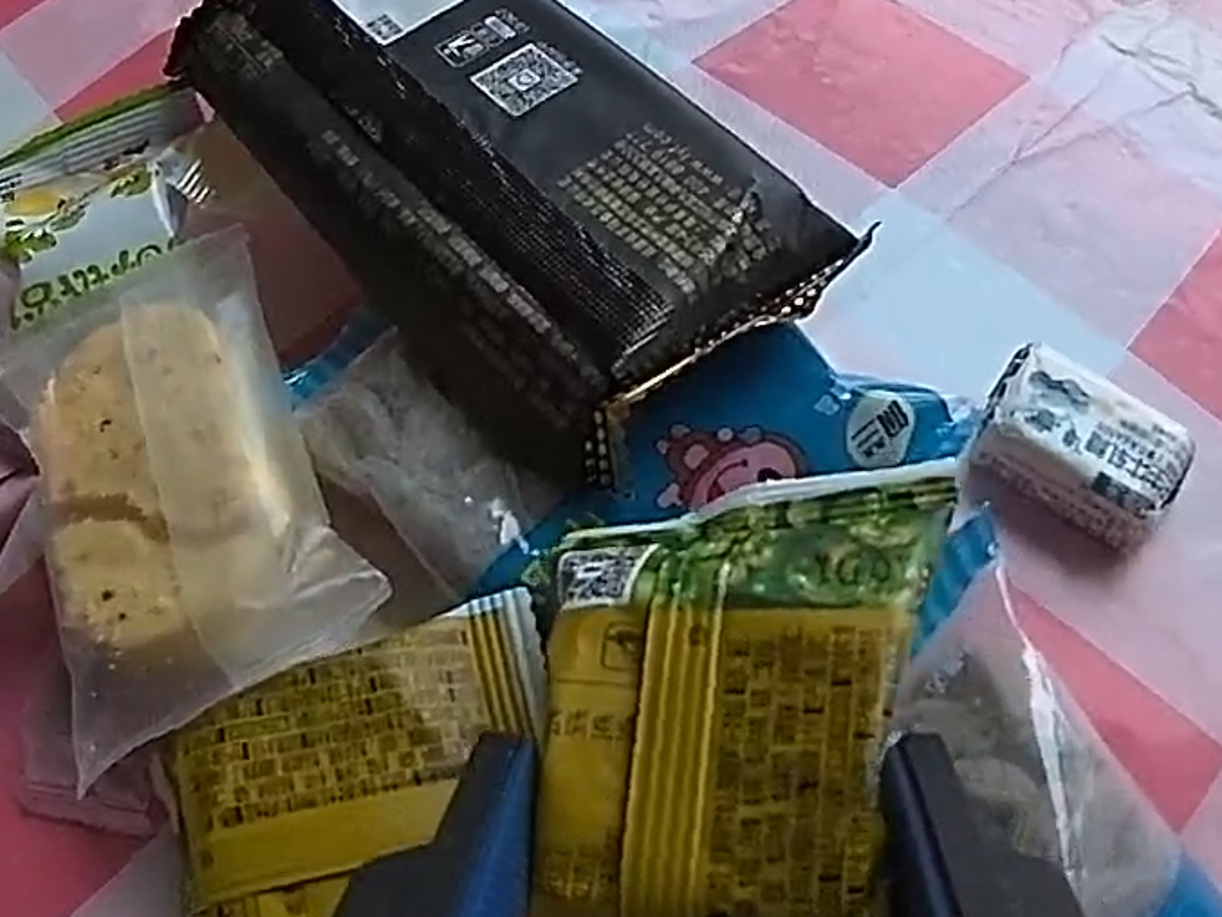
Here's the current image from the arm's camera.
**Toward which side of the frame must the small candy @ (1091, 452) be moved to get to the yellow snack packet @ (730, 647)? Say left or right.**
Left

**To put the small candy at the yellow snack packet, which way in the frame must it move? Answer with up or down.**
Down

